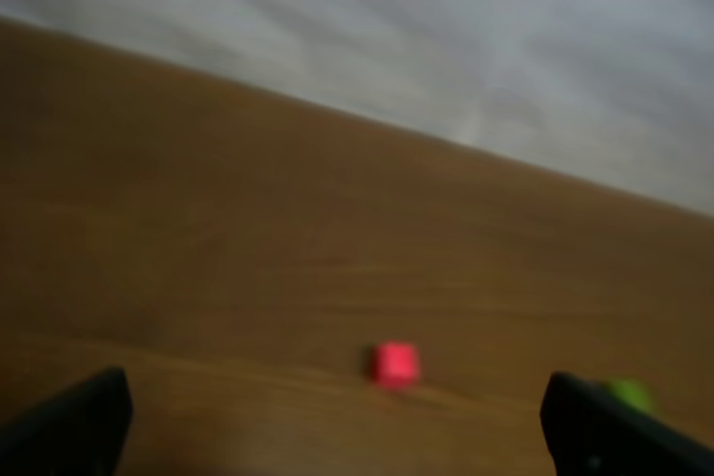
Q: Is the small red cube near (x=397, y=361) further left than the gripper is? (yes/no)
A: no
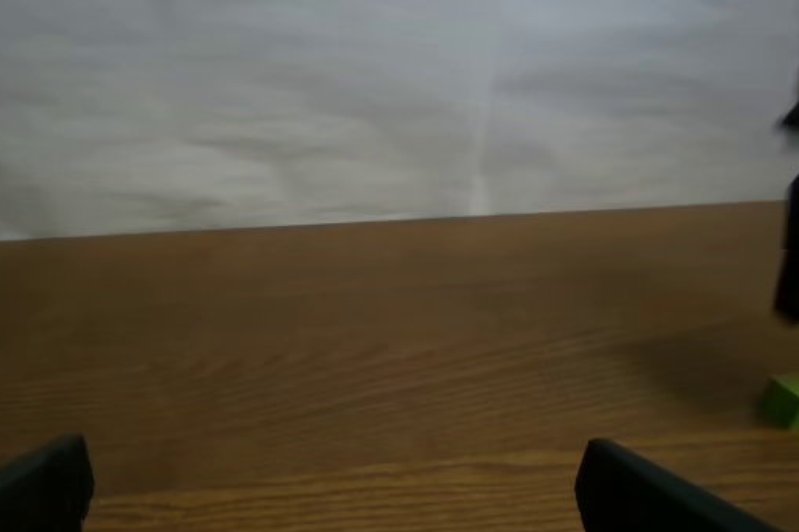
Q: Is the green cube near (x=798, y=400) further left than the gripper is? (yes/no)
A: no
